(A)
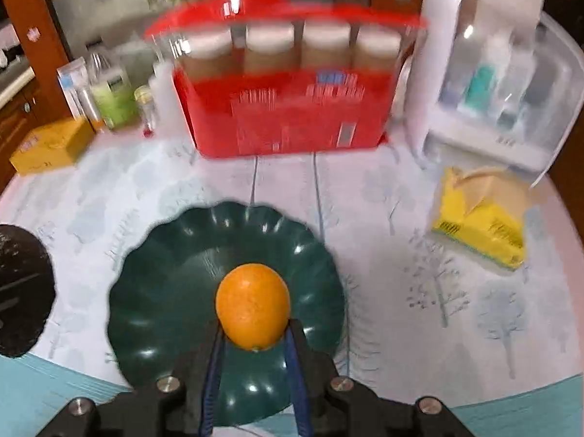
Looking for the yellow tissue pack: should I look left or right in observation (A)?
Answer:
Right
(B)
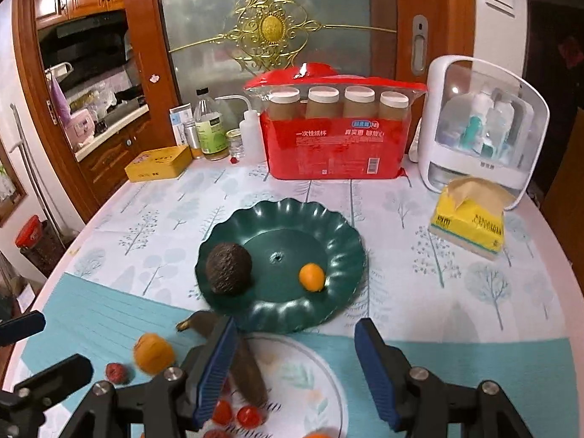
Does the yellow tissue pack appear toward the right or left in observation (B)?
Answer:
Right
